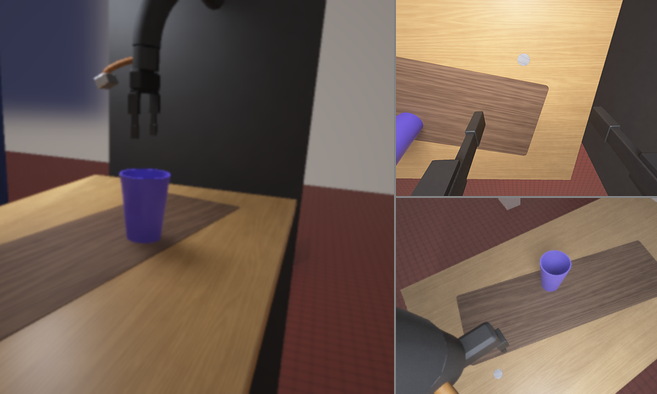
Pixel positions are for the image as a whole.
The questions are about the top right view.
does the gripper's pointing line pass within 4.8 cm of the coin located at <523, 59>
yes

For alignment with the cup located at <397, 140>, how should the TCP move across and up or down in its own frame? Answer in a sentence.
Aligning the claw with the cup located at <397, 140> in the gripper's own frame takes 24.1 cm to the left and 11.1 cm down.

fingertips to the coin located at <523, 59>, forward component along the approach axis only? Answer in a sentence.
Measured along the approach axis, the fingertips are short of the coin located at <523, 59> by 13.6 cm.

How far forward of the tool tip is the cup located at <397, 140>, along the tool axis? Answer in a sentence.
For the fingertips to be even with the cup located at <397, 140>, the arm must advance 7.5 cm.

